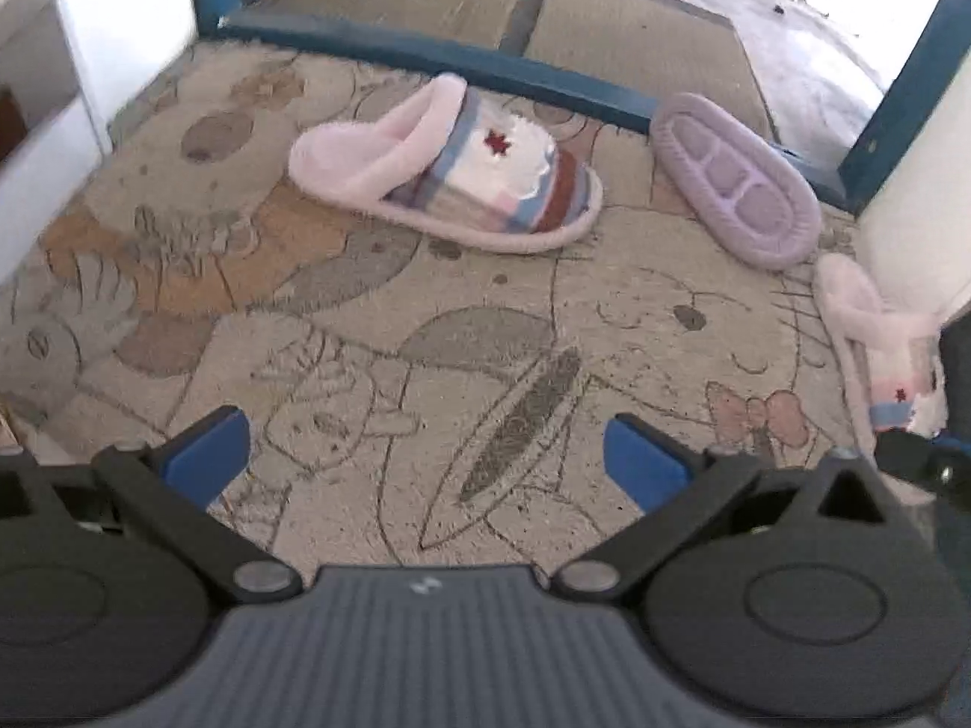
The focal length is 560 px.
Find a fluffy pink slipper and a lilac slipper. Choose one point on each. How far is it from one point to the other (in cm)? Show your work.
Fluffy pink slipper: at (453, 167), depth ≈ 42.7 cm
Lilac slipper: at (748, 194), depth ≈ 46.6 cm
Offset in the image plane ≈ 28.7 cm
Depth offset = 46.6 - 42.7 = 3.9 cm
Total distance = sqrt(offset in the image plane^2 + depth offset^2) = sqrt(28.7^2 + 3.9^2) = 29.0 cm
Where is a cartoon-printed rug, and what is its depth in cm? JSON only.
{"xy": [428, 397], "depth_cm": 38.6}
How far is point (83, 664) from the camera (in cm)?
4.1
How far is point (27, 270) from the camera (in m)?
0.413
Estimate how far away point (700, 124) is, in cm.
50.7
